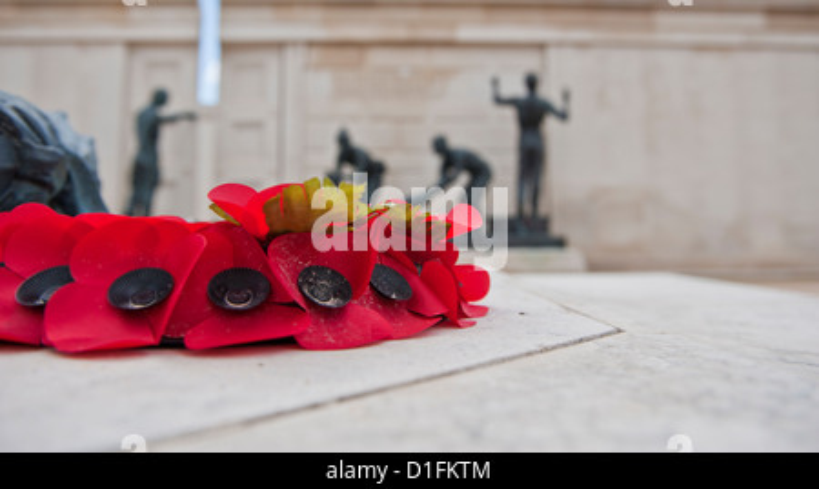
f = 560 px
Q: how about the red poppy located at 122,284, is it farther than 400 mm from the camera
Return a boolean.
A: False
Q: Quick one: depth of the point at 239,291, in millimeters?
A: 254 mm
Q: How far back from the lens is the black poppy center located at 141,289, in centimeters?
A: 25.1 cm
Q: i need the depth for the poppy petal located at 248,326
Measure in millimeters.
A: 253 mm
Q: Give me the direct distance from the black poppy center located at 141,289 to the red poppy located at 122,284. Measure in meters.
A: 0.010 m
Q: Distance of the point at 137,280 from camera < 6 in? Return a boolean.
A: False
